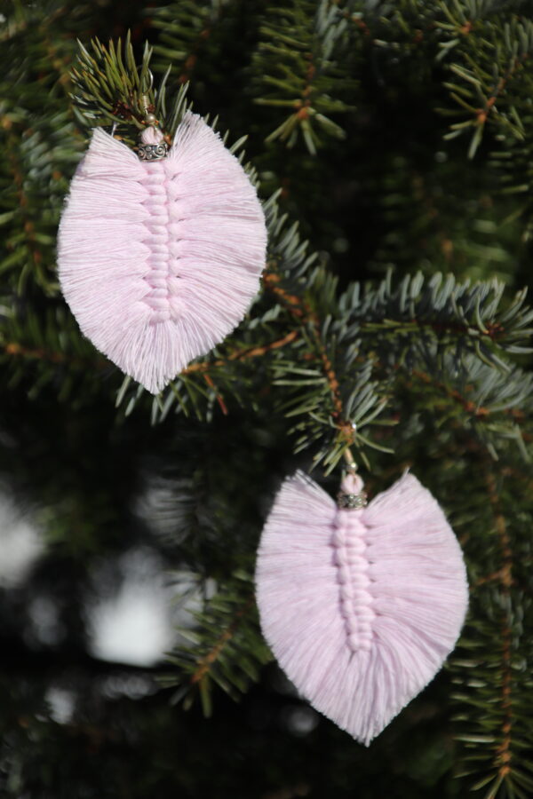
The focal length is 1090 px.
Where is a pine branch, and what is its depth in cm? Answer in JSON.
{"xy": [219, 647], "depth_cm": 32.8}
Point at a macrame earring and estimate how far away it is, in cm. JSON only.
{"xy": [360, 595], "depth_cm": 28.8}
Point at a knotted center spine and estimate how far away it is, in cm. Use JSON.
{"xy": [157, 243], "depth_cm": 27.0}
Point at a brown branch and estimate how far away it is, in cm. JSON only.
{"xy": [325, 360], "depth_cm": 30.9}
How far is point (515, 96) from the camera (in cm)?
31.1
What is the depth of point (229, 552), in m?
0.365
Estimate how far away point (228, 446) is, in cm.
36.8
